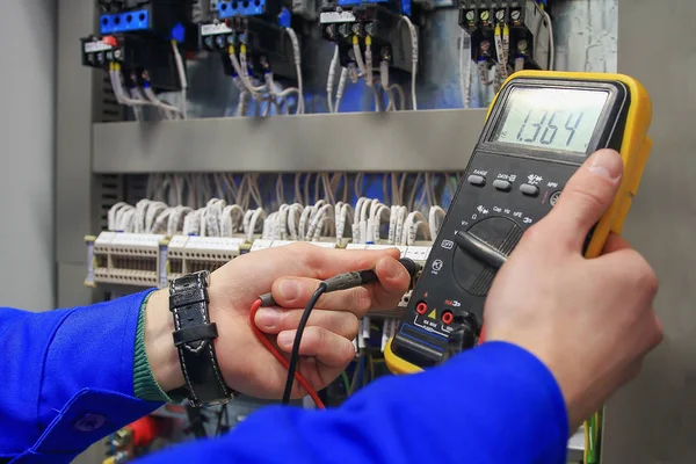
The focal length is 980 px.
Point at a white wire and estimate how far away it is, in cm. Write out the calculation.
Position in the image: (412, 58)
Edge pixels: (407, 16), (414, 109)
Apparent span = √((414 − 407)² + (109 − 16)²) = 93 px
Physical span ≈ 6.9 cm
Distance = focal length × physical span / apparent span = 980 × 6.9 / 93 = 72.7 cm
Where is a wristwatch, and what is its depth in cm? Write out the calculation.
Position in the image: (197, 341)
Edge pixels: (185, 276), (209, 405)
Apparent span = √((209 − 185)² + (405 − 276)²) = 131 px
Physical span ≈ 7.5 cm
Distance = focal length × physical span / apparent span = 980 × 7.5 / 131 = 56.1 cm
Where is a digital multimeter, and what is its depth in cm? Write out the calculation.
Position in the image: (520, 194)
Edge pixels: (388, 363), (613, 75)
Apparent span = √((613 − 388)² + (363 − 75)²) = 365 px
Physical span ≈ 18.6 cm
Distance = focal length × physical span / apparent span = 980 × 18.6 / 365 = 49.9 cm
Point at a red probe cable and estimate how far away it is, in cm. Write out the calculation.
Position in the image: (281, 356)
Edge pixels: (249, 311), (321, 408)
Apparent span = √((321 − 249)² + (408 − 311)²) = 121 px
Physical span ≈ 6.9 cm
Distance = focal length × physical span / apparent span = 980 × 6.9 / 121 = 55.9 cm
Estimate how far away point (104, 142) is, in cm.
82.3
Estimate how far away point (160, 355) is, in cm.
57.2
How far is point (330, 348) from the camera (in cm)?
55.3
